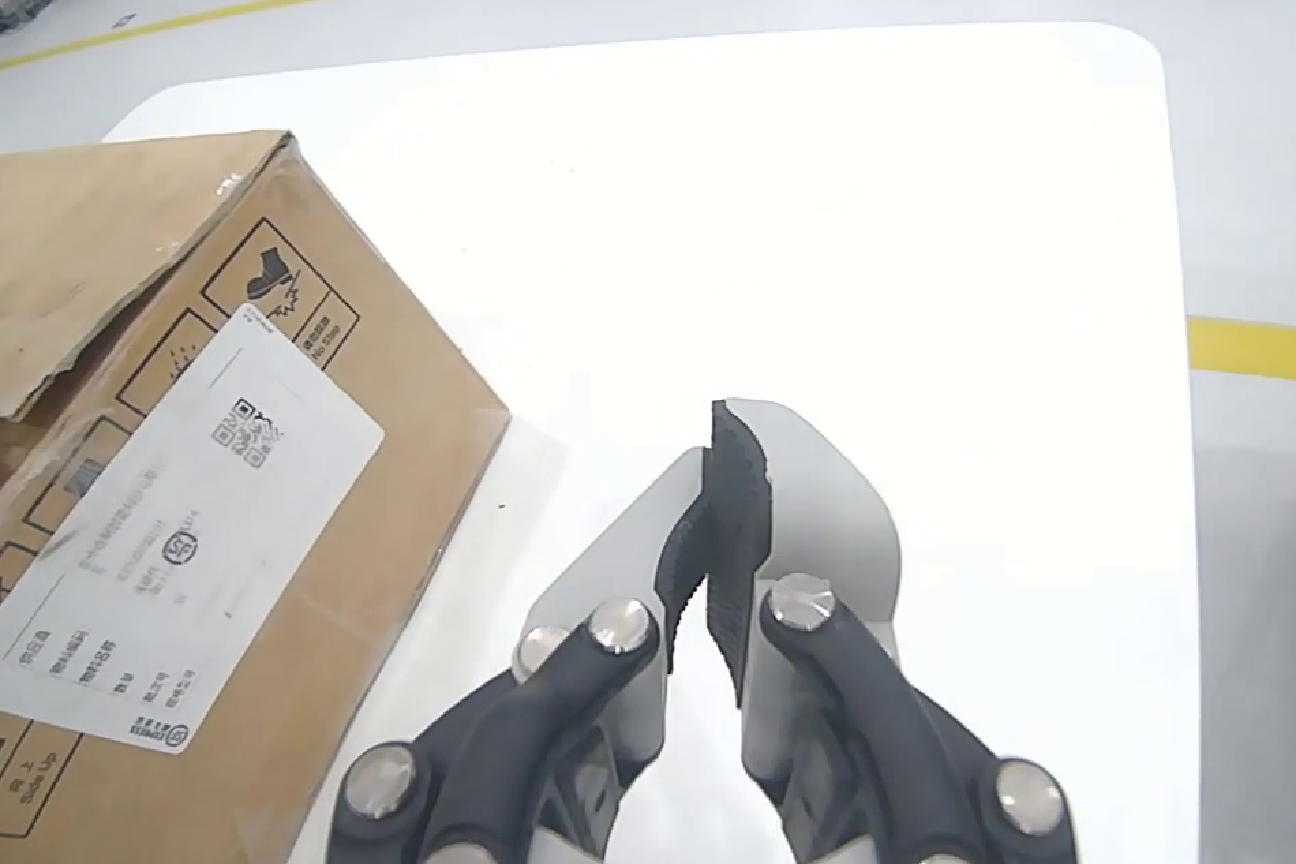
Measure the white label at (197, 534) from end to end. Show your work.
Actual span ≈ 13.1 cm
Opposite edges: (56, 725), (320, 368)
Span in pixels = √((320 - 56)² + (725 - 368)²) = 444 px
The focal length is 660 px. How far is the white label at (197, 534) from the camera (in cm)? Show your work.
Depth = focal length · actual span / span in pixels = 660 · 13.1 / 444 = 19.5 cm
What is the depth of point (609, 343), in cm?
35.4
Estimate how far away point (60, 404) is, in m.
0.166
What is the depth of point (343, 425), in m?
0.249
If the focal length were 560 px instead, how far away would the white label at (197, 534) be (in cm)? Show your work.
Depth = focal length · actual span / span in pixels = 560 · 13.1 / 444 = 16.5 cm
